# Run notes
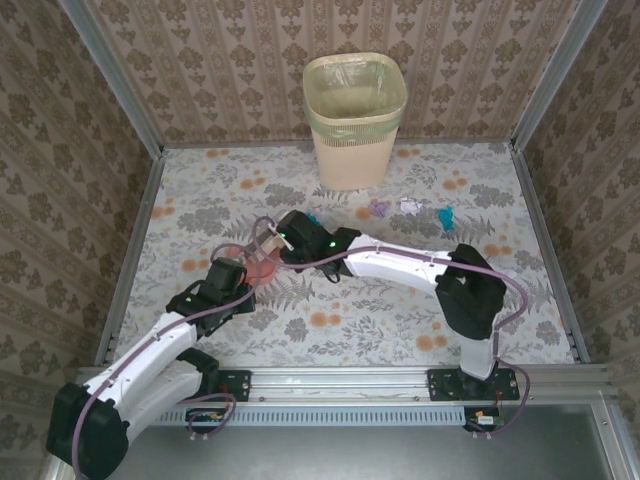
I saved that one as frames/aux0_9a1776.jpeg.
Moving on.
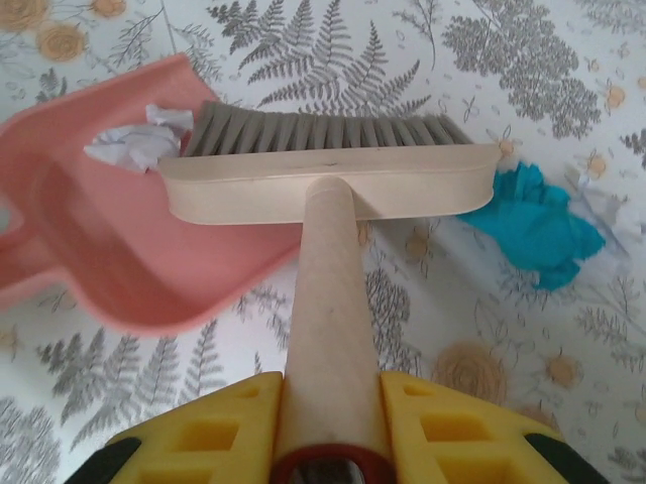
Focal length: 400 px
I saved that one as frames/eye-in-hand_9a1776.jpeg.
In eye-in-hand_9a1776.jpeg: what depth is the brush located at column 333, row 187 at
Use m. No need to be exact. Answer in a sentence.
The brush located at column 333, row 187 sits about 0.16m away.

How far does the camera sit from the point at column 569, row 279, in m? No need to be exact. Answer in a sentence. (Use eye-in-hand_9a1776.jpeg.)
That's 0.21m.

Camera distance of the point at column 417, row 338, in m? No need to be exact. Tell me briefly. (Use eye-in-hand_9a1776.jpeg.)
About 0.21m.

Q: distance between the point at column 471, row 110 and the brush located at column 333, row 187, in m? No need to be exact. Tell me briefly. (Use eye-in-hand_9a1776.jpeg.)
About 0.15m, straight-line.

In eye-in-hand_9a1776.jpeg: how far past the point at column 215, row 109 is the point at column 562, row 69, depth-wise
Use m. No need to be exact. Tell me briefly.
Something like 0.05m.

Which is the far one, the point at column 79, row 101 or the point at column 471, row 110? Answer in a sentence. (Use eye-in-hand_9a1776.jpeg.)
I think the point at column 471, row 110.

